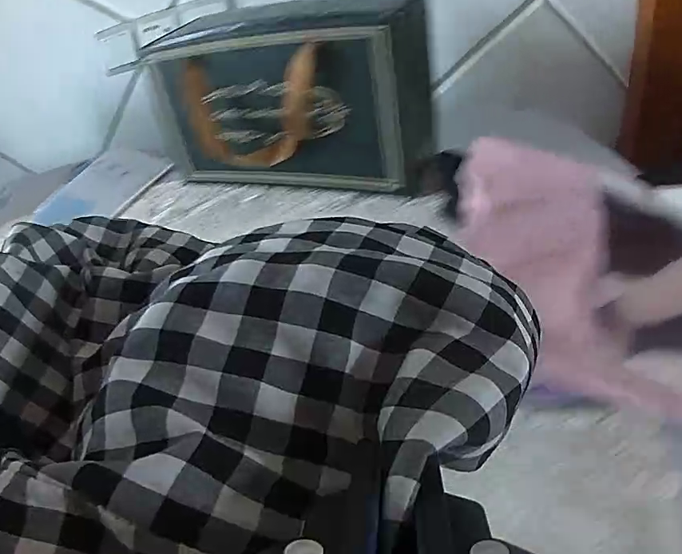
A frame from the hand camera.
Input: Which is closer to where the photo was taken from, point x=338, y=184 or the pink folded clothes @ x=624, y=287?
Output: the pink folded clothes @ x=624, y=287
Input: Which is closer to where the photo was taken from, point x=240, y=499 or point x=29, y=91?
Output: point x=240, y=499
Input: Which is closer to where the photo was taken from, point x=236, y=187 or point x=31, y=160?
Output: point x=236, y=187
